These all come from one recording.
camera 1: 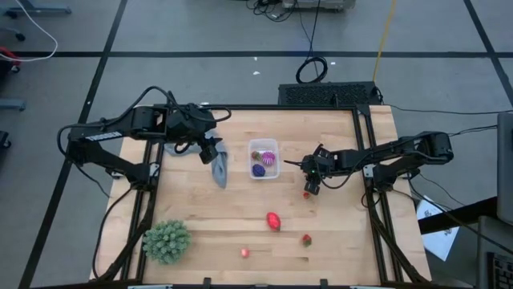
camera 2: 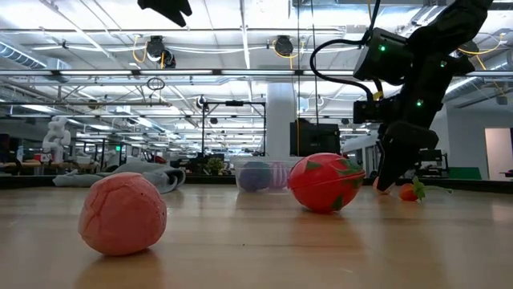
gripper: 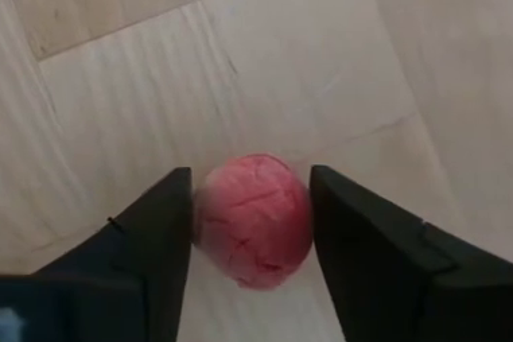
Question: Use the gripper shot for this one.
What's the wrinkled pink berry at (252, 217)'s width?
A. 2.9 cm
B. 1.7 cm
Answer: A. 2.9 cm

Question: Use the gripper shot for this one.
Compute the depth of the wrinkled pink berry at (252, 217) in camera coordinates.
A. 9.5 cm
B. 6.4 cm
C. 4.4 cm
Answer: A. 9.5 cm

